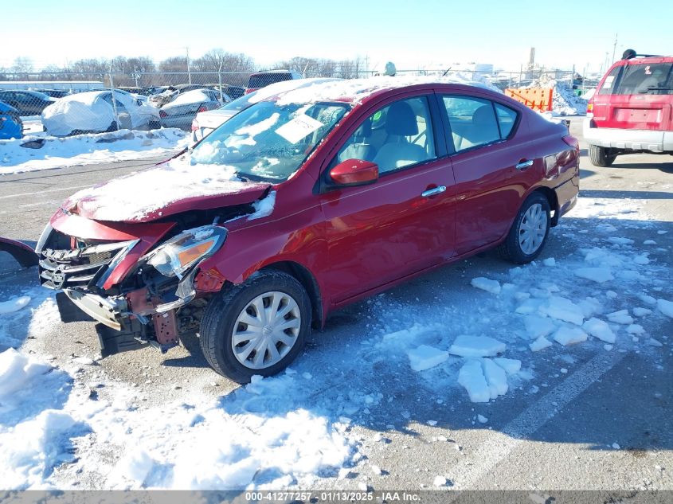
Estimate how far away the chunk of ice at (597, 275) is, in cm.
486.7
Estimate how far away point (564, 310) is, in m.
4.098
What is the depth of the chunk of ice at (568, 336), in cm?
379.3
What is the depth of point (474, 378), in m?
3.285
